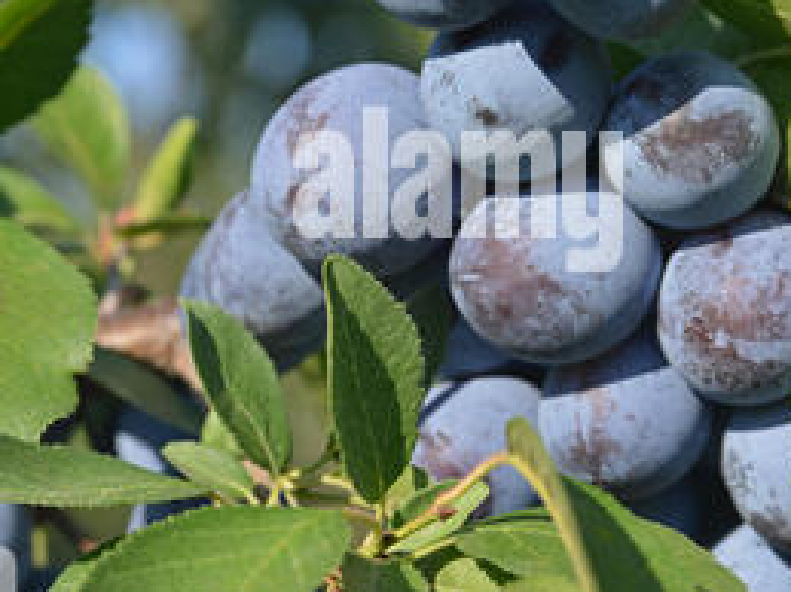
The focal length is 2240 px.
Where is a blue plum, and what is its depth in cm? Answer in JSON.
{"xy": [349, 172], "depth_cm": 41.6}
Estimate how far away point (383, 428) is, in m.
0.387
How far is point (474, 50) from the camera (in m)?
0.412
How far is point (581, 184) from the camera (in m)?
0.419
